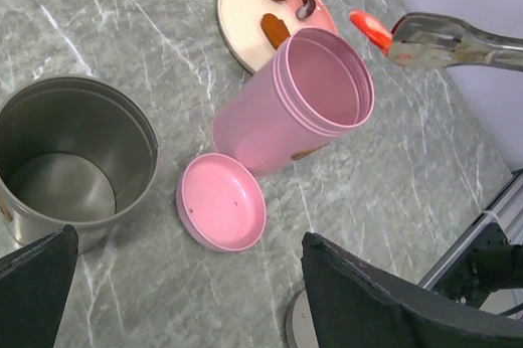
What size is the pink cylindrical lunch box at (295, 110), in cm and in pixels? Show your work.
Actual size ~ 16.4 cm
Endpoints: (243, 163), (354, 52)
Size in the image = sqrt((354 - 243)**2 + (163 - 52)**2) = 157 px
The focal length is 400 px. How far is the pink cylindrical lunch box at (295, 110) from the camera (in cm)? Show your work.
Distance = focal length * actual size / size in the image = 400 * 16.4 / 157 = 41.8 cm
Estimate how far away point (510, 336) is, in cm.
4.9
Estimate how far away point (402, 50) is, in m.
0.333
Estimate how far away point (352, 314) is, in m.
0.098
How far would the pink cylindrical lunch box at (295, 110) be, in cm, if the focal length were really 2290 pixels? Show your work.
Distance = focal length * actual size / size in the image = 2290 * 16.4 / 157 = 239.2 cm
